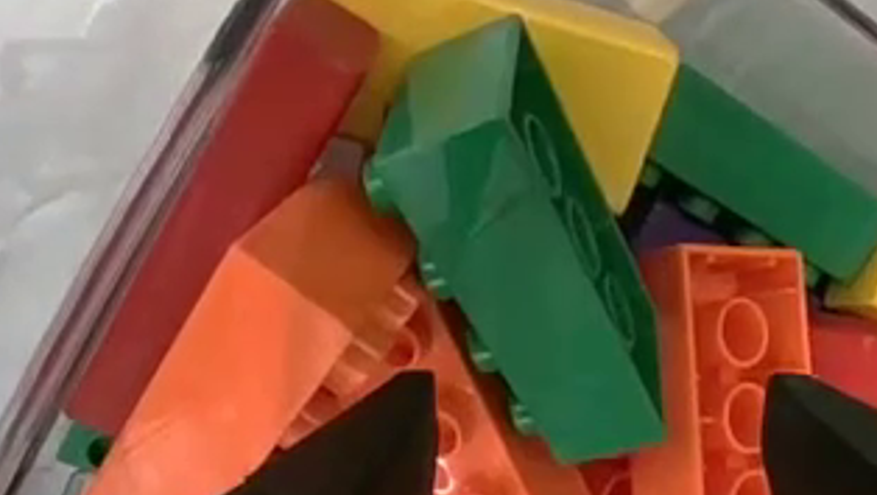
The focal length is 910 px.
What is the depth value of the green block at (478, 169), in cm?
11.9 cm
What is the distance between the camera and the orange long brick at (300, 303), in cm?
11.7 cm
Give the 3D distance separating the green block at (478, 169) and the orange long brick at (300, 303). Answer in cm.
2.9 cm
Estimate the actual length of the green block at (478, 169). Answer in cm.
7.0 cm
